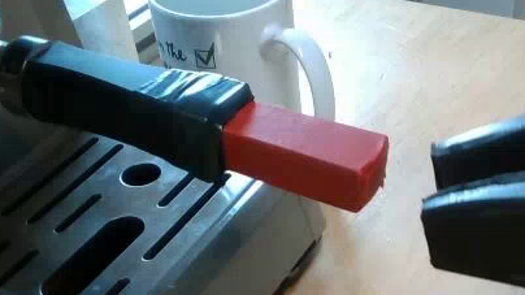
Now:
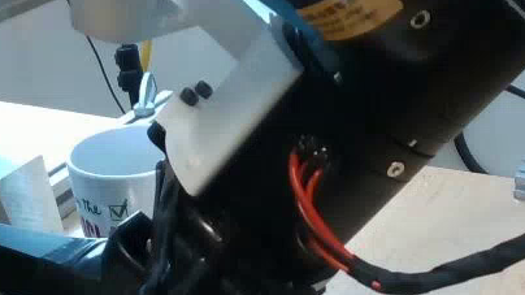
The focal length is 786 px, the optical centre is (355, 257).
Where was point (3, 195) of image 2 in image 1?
[81, 34]
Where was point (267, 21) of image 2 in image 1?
out of view
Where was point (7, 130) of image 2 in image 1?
out of view
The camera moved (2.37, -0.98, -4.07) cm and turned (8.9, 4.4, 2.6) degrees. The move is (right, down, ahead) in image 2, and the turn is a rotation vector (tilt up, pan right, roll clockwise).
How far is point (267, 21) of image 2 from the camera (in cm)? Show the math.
In image 1: out of view, so can't triangulate
Depth ≈ 21.2 cm
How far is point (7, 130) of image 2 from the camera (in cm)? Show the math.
In image 1: out of view, so can't triangulate
Depth ≈ 75.6 cm
